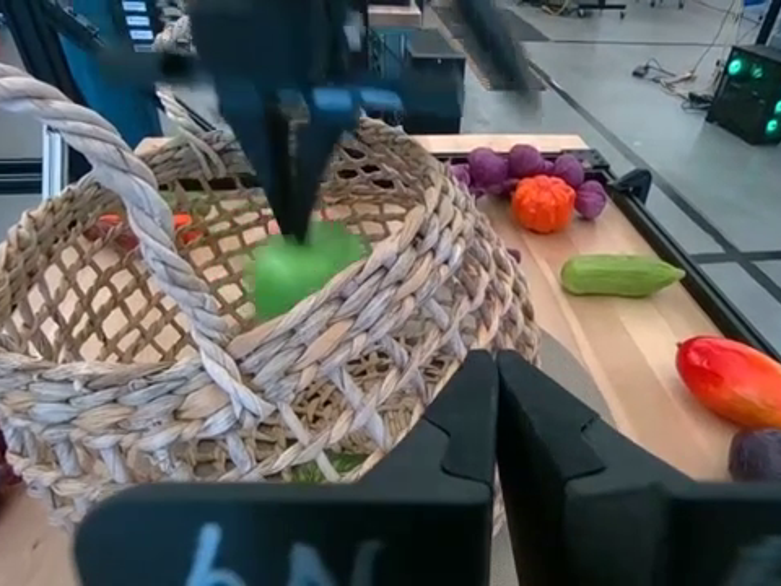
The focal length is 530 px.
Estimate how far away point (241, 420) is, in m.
0.192
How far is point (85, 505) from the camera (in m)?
0.213
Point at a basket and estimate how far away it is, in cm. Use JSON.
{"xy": [142, 388], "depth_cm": 19.2}
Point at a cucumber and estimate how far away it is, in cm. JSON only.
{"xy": [623, 275], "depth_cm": 57.3}
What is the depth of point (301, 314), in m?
0.200
